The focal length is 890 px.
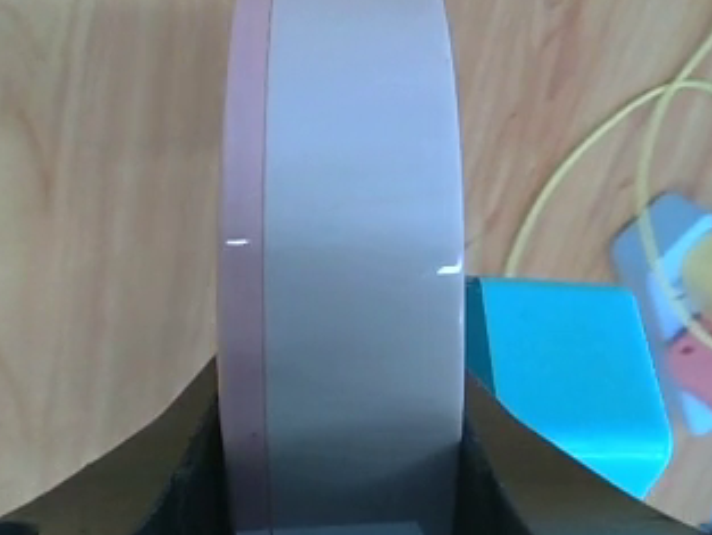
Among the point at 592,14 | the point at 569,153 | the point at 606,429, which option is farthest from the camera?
the point at 569,153

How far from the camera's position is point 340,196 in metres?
0.10

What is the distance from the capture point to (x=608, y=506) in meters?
0.08

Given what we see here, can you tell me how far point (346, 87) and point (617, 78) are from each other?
0.906 feet

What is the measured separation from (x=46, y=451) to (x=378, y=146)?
224mm

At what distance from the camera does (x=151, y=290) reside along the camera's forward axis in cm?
27.6

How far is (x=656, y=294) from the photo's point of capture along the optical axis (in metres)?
0.40

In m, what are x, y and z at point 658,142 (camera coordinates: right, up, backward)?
(0.134, 0.055, -0.389)

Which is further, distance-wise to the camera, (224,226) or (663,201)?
(663,201)

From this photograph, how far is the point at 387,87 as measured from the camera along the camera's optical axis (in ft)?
0.34

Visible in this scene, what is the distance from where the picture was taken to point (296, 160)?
0.325 feet

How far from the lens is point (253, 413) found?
0.10 m

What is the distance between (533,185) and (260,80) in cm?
26.7

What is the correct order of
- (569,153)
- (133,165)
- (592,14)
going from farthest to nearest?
(569,153), (592,14), (133,165)

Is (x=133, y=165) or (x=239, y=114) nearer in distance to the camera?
(x=239, y=114)

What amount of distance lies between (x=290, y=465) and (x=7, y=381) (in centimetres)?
18.7

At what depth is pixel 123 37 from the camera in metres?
0.23

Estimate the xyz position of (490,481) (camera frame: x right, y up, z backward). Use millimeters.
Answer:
(13, -21, -88)

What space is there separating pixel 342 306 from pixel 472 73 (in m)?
0.22

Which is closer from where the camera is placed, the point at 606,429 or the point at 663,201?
the point at 606,429

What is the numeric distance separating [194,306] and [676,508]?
0.47 metres

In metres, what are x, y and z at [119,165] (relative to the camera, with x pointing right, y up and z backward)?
(-0.067, 0.029, -0.247)

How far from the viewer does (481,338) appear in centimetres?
16.4
